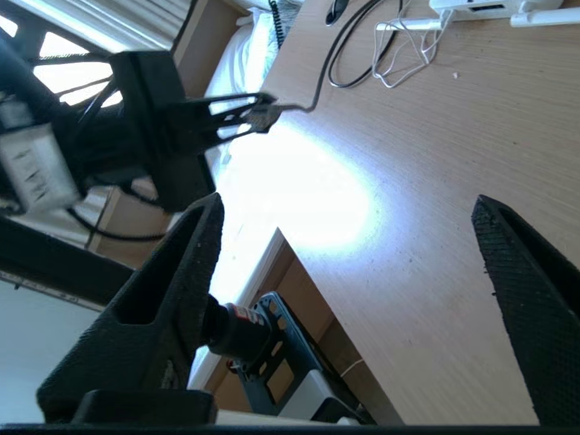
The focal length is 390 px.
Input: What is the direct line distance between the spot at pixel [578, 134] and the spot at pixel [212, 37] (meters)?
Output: 2.20 m
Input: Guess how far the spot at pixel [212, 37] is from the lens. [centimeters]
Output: 220 cm
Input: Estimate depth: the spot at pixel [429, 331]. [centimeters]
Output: 40 cm
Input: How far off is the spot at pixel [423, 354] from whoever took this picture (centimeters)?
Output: 40 cm
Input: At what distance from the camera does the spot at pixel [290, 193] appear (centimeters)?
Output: 77 cm
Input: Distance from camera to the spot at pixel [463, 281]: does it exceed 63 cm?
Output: no
